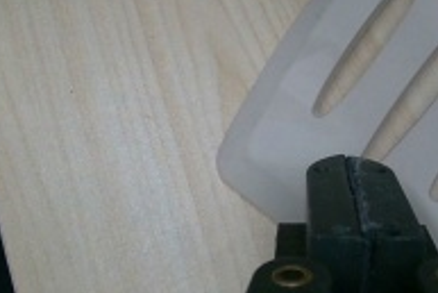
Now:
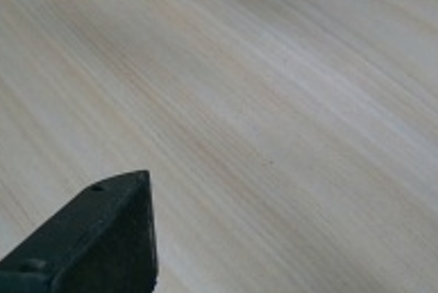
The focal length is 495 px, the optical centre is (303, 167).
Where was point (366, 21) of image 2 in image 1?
out of view
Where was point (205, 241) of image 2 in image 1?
out of view
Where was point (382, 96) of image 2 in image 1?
out of view
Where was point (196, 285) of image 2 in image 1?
out of view
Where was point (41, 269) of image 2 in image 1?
on the gripper
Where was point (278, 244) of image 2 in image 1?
out of view
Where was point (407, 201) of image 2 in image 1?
out of view
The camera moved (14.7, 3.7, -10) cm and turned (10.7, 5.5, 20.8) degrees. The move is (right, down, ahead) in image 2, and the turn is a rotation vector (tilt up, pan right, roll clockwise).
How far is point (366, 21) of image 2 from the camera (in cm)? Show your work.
In image 1: out of view, so can't triangulate
Estimated depth ≈ 21.4 cm
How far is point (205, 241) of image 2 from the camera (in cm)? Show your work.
In image 1: out of view, so can't triangulate
Estimated depth ≈ 18.3 cm
